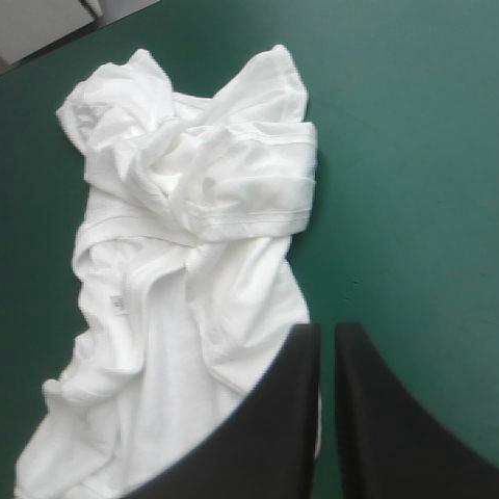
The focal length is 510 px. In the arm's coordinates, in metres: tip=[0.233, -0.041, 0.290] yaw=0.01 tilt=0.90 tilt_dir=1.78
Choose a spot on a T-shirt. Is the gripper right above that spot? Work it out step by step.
T-shirt: at (194, 239)
Going straight down, the gripper lands at: (424, 451)
Offset right in the image ~ -0.160 m
Offset up in the image ~ 0.161 m
Image right, in the arm's axes = (cos(yaw), sin(yaw)) = (cos(0.01), sin(0.01)) = (1.000, 0.010)
Image up, in the arm's axes = (-sin(yaw), cos(yaw)) = (-0.010, 1.000)
Move = offset right * image right + offset up * image up = -0.160 * (1.000, 0.010) + 0.161 * (-0.010, 1.000) = (-0.162, 0.159) m
Goal = tip + move = (0.233, -0.041) + (-0.162, 0.159) = (0.071, 0.118) m
Distance to move = sqrt((-0.162)**2 + 0.159**2) = 0.227 m
Lined up (within 0.02 m)? 0.227 >= 0.02, so no
